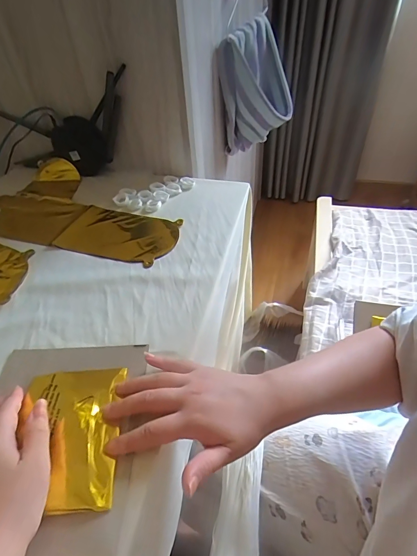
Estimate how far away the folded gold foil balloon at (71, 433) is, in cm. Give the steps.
Opposite edges: (75, 371), (58, 514)
Physical size ≈ 13.9 cm
Size in pixels = √((75 − 58)² + (514 − 371)²) = 144 px
Focal length ≈ 330 px
Distance from the camera = focal length × physical size / size in pixels = 330 × 13.9 / 144 = 31.9 cm
